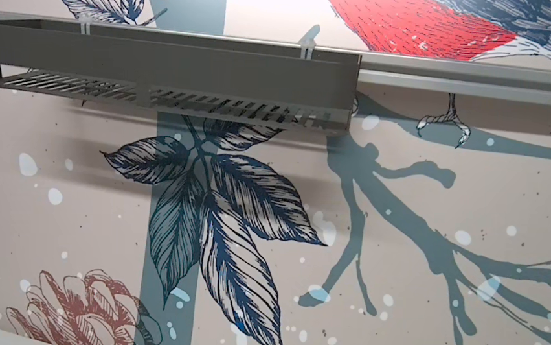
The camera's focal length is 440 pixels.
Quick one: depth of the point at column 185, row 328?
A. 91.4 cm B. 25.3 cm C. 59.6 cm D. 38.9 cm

C.

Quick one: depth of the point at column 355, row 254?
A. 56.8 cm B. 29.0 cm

A.

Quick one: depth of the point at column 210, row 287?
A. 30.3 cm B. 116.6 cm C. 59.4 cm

C.

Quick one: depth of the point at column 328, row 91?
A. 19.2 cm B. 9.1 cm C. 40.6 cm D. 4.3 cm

C.

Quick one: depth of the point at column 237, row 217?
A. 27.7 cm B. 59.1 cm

B.

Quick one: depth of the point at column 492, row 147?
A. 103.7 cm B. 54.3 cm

B.

